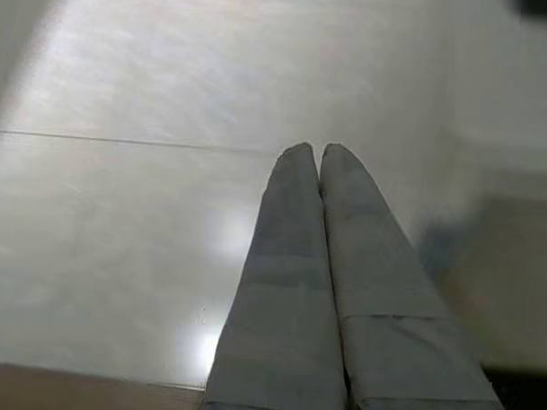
Depth comparison of point 89,139 and point 165,301: the farther is point 89,139.
In this image, the depth of point 239,153 is roughly 1.54 meters.
Checking point 28,65 against point 100,197, the farther from the camera turns out to be point 28,65.
The camera sees point 133,308 at a depth of 1.31 meters.
A straight line from point 403,119 to point 165,301 would be 0.80 meters long.
Looking through the camera, point 403,119 is about 1.59 meters away.
